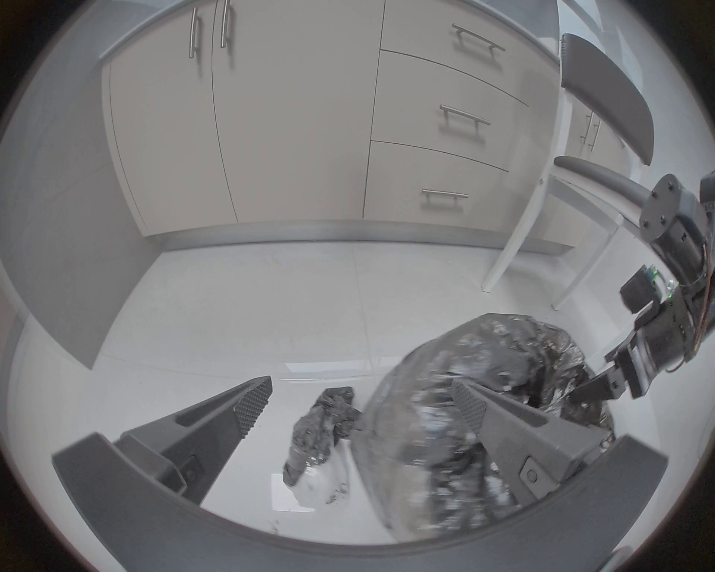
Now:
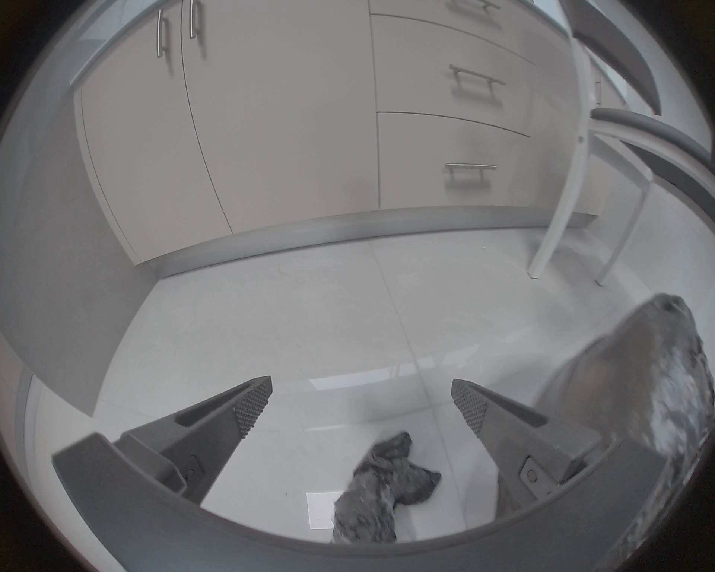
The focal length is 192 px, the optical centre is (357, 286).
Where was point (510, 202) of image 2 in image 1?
[480, 225]
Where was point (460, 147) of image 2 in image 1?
[438, 176]
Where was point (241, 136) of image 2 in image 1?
[256, 145]
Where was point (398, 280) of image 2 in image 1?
[368, 279]
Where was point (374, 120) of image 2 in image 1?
[366, 147]
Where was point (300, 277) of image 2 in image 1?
[289, 266]
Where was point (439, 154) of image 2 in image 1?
[418, 180]
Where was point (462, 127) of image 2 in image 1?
[442, 160]
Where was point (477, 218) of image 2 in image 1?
[449, 235]
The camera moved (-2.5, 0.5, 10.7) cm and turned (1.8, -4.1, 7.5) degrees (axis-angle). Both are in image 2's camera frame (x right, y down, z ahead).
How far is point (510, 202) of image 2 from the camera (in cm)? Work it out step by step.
Match in image 1: (480, 225)
Lens distortion: too large to triangulate
Estimated depth ~ 47.3 cm
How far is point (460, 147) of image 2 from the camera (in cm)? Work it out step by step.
Match in image 1: (438, 176)
Lens distortion: too large to triangulate
Estimated depth ~ 36.3 cm
